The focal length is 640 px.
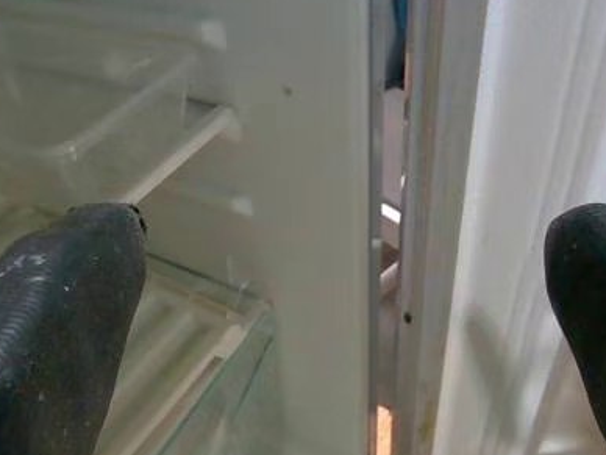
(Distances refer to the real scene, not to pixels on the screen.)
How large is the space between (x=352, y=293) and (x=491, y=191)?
0.153 meters

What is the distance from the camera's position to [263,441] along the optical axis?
60.3cm

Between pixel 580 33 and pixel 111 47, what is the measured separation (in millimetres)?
272

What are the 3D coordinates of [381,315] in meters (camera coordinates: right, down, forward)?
(0.057, 0.063, 0.470)

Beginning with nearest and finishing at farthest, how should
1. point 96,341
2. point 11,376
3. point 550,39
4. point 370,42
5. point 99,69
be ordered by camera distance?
1. point 11,376
2. point 96,341
3. point 550,39
4. point 370,42
5. point 99,69

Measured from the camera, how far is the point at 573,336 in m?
0.095

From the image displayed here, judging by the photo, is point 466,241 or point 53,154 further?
point 466,241

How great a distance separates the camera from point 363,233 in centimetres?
41.9

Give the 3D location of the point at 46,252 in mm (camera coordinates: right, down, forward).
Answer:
(-30, 3, 75)

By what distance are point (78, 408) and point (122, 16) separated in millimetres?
346

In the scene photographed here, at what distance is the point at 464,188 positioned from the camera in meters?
0.363

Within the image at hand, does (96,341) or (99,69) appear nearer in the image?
(96,341)

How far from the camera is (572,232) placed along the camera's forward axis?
0.094 meters

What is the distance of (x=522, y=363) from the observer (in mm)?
366

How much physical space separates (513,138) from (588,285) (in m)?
0.230

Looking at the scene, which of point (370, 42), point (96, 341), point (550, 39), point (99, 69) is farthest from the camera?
point (99, 69)

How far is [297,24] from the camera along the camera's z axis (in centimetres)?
33.6

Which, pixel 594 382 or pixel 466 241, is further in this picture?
pixel 466 241

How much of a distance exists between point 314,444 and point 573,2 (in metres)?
0.498

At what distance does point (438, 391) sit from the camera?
0.504 metres

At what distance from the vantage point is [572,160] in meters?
0.269

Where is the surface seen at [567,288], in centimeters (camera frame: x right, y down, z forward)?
(4.0, 0.9, 9.6)

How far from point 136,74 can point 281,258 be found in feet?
0.553
